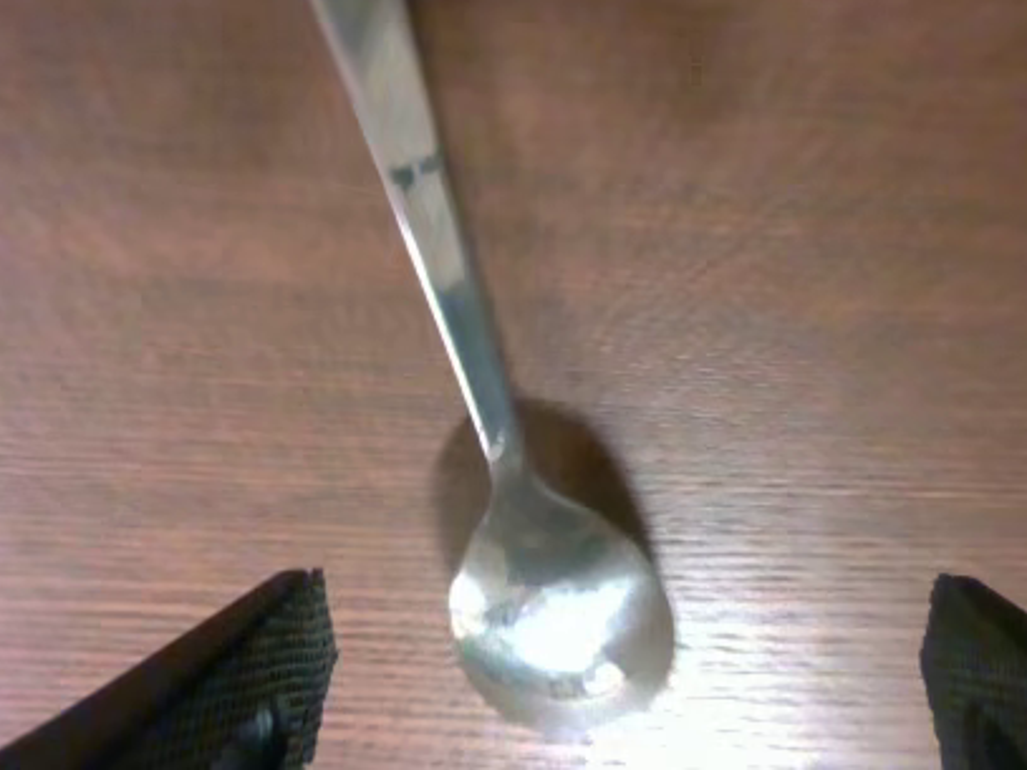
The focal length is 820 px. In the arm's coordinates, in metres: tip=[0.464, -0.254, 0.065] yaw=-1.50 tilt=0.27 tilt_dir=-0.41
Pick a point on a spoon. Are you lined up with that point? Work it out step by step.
Spoon: pixel (556, 597)
Spot straight below the gripper: (575, 420)
Offset right in the picture ≈ -0.005 m
Offset up in the picture ≈ -0.029 m
Picture right, in the arm's axes = (cos(yaw), sin(yaw)) = (cos(-1.50), sin(-1.50)) = (0.071, -0.997)
Picture up, in the arm's axes = (-sin(yaw), cos(yaw)) = (0.997, 0.071)
Move = offset right · picture right + offset up · picture up = -0.005 · (0.071, -0.997) + (-0.029) · (0.997, 0.071) = (-0.029, 0.003) m
Goal = tip + move = (0.464, -0.254) + (-0.029, 0.003) = (0.435, -0.251) m
Length of the move = √((-0.029)² + 0.003²) = 0.029 m
Lined up (within 0.02 m)? 0.029 ≥ 0.02, so no
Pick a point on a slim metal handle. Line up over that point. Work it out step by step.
Slim metal handle: pixel (359, 34)
Spot straight below the gripper: (575, 420)
Offset right in the picture ≈ -0.038 m
Offset up in the picture ≈ 0.073 m
Picture right, in the arm's axes = (cos(yaw), sin(yaw)) = (cos(-1.50), sin(-1.50)) = (0.071, -0.997)
Picture up, in the arm's axes = (-sin(yaw), cos(yaw)) = (0.997, 0.071)
Move = offset right · picture right + offset up · picture up = -0.038 · (0.071, -0.997) + 0.073 · (0.997, 0.071) = (0.070, 0.043) m
Goal = tip + move = (0.464, -0.254) + (0.070, 0.043) = (0.534, -0.211) m
Length of the move = √(0.070² + 0.043²) = 0.082 m
Already lined up (within 0.02 m)? 0.082 ≥ 0.02, so no
